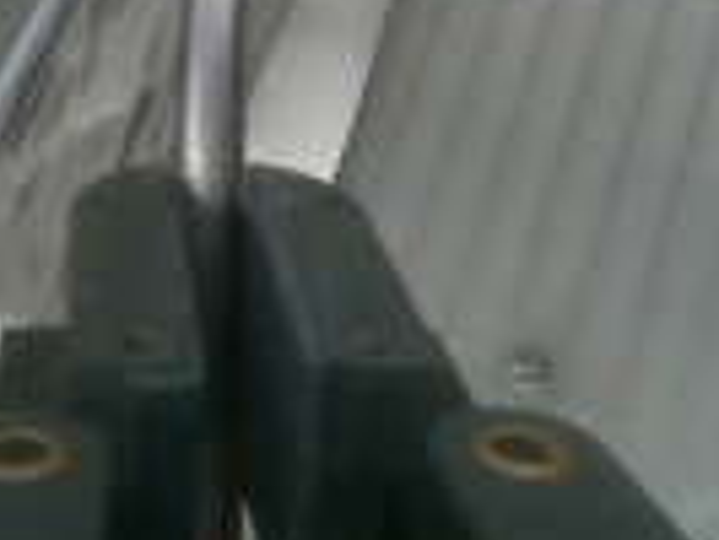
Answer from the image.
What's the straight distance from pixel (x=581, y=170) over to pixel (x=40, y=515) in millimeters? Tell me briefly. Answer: Straight line: 181 millimeters.
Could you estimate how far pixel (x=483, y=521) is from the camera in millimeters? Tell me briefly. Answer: Close to 68 millimeters.
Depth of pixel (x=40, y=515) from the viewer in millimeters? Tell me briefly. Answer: The camera is 64 millimeters from pixel (x=40, y=515).
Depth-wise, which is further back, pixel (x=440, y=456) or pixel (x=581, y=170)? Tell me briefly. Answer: pixel (x=581, y=170)
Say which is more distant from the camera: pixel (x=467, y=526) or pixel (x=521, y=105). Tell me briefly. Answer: Pixel (x=521, y=105) sits farther back.
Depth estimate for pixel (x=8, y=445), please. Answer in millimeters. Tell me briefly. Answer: It's 71 millimeters away.
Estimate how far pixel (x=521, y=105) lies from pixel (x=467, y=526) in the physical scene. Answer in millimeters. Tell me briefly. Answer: That's roughly 177 millimeters.
